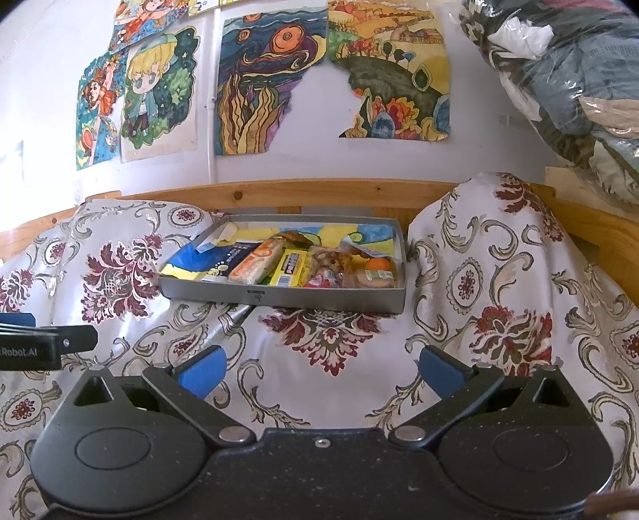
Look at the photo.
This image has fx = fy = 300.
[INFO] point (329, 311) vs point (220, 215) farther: point (220, 215)
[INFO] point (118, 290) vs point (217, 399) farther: point (118, 290)
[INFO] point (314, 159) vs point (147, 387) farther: point (314, 159)
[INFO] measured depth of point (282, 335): 33.8 centimeters
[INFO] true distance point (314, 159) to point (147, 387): 60.1 centimeters
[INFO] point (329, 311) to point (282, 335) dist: 6.5 centimeters
